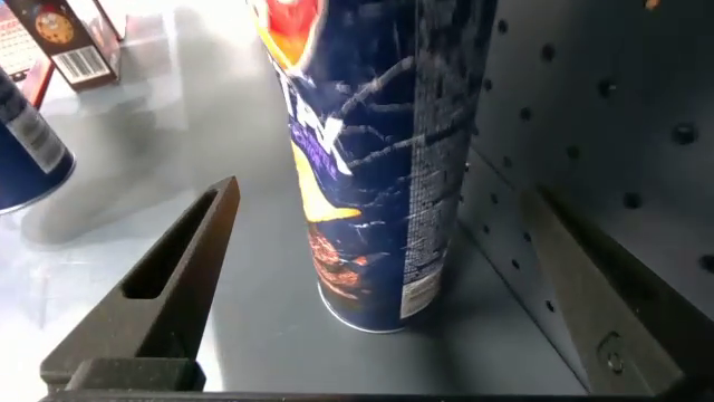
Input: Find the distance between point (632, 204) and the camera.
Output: Point (632, 204) sits about 0.110 metres away.
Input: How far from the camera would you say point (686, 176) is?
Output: It's 0.093 metres away.
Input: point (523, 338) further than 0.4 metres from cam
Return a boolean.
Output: False
